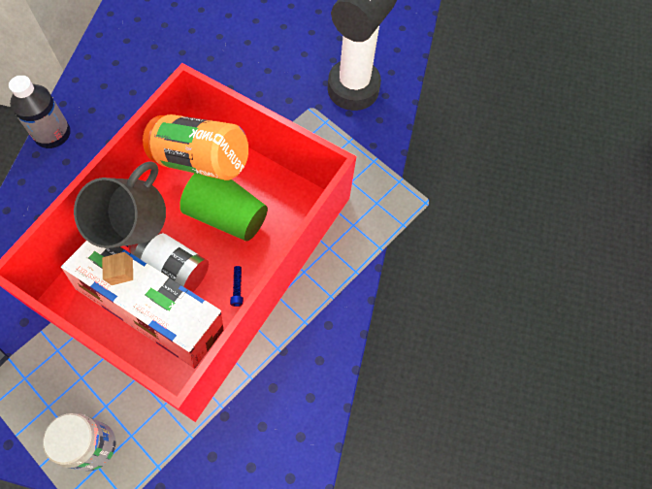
Input: which is nearer, the bottle at (x=173, y=260) or the jar at (x=79, y=442)
Output: jar
Input: So is pixel (x=182, y=281) further from the camera than 200cm, would you say? (Y/N)
Output: N
Input: I want to know how far the bottle at (x=173, y=260) is from the mug at (x=115, y=210). Use centimeters. No need to be exact. Leave out the unit.
Output: 11
Input: am i right that the mug at (x=115, y=210) is further from camera than pixel (x=302, y=114)
(Y/N)
Output: N
